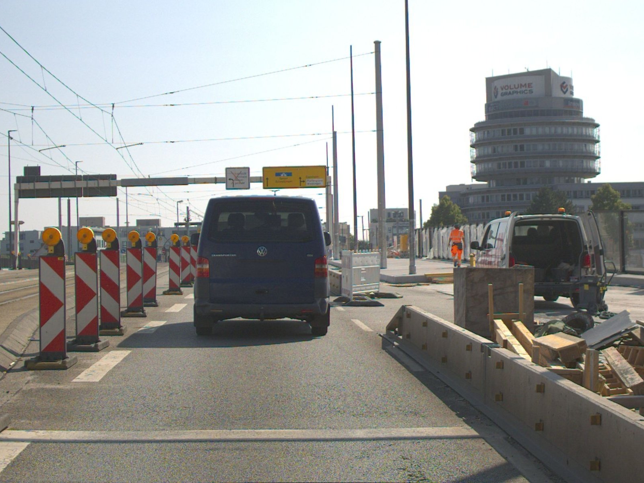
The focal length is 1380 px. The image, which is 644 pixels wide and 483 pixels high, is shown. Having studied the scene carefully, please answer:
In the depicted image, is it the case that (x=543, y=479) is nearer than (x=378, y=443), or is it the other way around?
(x=543, y=479)

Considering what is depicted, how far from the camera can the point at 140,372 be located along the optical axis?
14.3 metres

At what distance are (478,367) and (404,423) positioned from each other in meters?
1.67

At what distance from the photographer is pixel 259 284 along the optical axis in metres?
18.0

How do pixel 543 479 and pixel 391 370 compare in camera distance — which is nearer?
pixel 543 479

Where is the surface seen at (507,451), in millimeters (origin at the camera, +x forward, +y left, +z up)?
(9386, -1261, -1417)

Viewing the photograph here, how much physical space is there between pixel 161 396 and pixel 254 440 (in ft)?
8.48

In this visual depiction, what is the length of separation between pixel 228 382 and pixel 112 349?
3.65 metres

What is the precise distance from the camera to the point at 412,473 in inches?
336

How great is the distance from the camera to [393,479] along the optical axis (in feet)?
27.6

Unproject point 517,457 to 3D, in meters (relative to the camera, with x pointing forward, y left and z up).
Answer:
(9.13, -1.29, -1.42)

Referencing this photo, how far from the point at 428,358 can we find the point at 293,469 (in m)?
7.13

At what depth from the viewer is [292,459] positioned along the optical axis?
9.12m

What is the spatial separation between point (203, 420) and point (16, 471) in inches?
94.3

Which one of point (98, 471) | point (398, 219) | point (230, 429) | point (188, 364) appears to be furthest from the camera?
point (398, 219)

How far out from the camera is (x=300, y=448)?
9.47 meters

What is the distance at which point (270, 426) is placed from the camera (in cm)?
1060

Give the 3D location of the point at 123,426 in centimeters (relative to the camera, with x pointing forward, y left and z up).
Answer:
(1049, 151, -140)

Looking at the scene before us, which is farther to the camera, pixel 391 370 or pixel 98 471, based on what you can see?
pixel 391 370

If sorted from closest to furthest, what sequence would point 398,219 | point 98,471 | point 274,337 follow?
point 98,471
point 274,337
point 398,219

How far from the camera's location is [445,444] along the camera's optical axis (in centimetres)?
975

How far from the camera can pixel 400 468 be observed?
8832mm

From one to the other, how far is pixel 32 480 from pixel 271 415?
9.95 ft
